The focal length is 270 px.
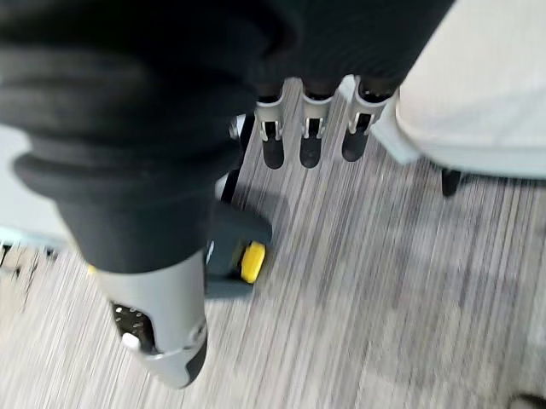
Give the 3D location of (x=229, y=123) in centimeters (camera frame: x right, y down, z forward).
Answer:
(-0.7, -2.0, 5.7)

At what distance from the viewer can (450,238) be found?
0.550 m

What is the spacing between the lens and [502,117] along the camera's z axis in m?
0.250

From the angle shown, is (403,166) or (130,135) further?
(403,166)

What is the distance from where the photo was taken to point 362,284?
64.2 centimetres

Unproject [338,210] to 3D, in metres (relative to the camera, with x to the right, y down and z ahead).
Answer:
(0.212, -0.016, 0.729)

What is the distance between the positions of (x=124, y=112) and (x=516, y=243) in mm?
657

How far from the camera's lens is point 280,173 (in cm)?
89.0

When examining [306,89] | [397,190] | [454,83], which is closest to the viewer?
[306,89]

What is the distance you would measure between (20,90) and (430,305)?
2.172ft

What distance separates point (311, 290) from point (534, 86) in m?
0.592

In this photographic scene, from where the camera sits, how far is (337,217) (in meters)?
0.726

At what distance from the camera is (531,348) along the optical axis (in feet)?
1.428

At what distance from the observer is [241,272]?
0.852 m

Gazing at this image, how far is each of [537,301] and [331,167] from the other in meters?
0.510

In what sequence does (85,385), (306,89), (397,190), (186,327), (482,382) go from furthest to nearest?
(85,385)
(397,190)
(482,382)
(306,89)
(186,327)

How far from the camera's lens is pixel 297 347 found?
704 millimetres

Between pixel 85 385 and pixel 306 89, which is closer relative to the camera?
pixel 306 89

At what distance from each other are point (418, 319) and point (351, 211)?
28.5 cm

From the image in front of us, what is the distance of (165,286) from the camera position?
64 mm

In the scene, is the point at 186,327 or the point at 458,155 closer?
the point at 186,327

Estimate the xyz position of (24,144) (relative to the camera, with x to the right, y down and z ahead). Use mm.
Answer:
(-556, -170, 626)

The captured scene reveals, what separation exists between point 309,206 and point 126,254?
0.753 metres
